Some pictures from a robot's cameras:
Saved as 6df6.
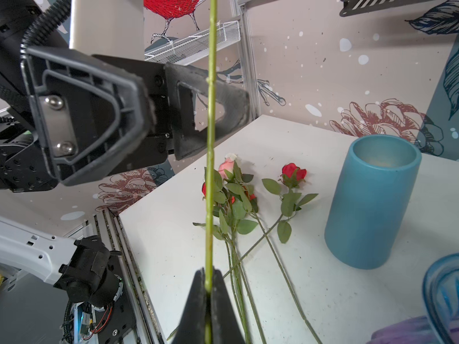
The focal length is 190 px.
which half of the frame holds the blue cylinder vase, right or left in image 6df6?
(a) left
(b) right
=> b
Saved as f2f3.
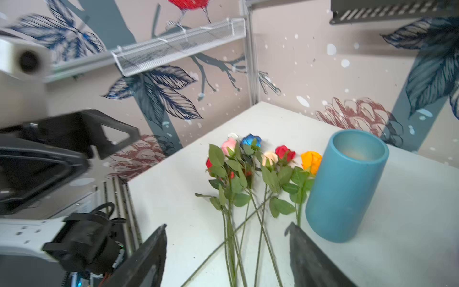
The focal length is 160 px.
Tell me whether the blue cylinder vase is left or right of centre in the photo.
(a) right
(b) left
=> a
